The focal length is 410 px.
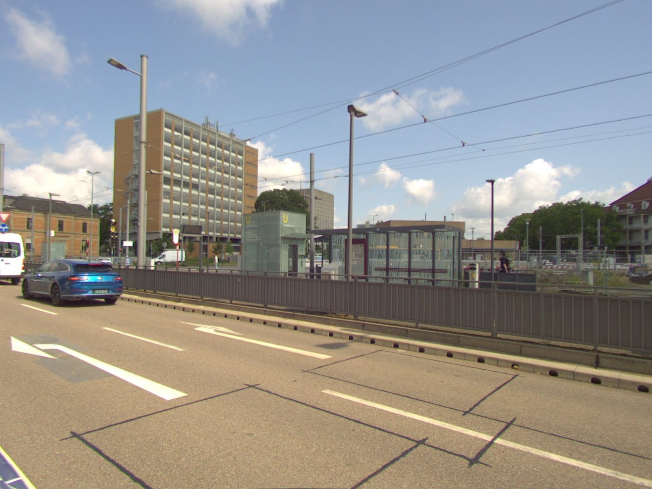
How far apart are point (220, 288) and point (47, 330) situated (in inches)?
177

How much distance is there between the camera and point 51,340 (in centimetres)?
715

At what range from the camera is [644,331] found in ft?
19.4

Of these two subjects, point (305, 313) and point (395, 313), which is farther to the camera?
point (305, 313)

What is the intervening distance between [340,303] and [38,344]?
5.80m

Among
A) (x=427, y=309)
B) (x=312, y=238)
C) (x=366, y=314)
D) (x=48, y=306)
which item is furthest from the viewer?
(x=312, y=238)

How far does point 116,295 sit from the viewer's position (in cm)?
1020

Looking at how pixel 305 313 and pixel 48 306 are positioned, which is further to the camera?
pixel 48 306

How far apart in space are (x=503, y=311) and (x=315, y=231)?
19.5m

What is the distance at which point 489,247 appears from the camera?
17662 millimetres

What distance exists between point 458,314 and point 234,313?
6.01 m

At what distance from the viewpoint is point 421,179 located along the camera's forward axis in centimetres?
816

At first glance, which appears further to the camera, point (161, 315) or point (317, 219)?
point (317, 219)

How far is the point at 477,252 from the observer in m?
17.9

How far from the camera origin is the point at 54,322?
359 inches

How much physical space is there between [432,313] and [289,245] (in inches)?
708

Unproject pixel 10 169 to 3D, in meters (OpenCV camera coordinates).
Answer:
(-21.37, -4.94, 26.33)

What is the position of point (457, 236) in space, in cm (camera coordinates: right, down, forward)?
(585, -32, 1852)

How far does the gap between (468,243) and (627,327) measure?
1233cm

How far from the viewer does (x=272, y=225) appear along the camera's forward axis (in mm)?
26051

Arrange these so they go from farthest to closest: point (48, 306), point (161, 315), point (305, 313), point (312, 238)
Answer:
point (312, 238), point (48, 306), point (161, 315), point (305, 313)

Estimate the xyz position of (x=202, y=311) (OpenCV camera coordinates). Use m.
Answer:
(-3.48, 1.85, 11.26)

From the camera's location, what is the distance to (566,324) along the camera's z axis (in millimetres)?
6462
